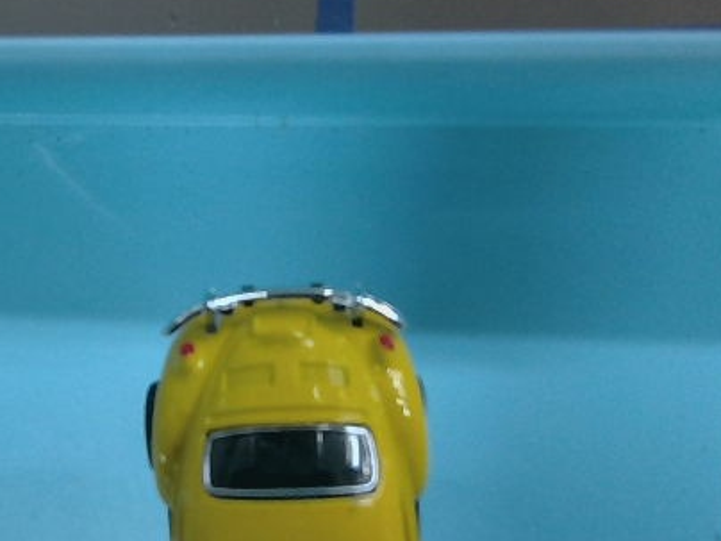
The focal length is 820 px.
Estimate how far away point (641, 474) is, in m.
0.241
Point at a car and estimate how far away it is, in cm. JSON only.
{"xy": [286, 409], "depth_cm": 12.4}
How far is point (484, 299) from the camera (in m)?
0.238
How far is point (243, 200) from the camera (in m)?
0.240
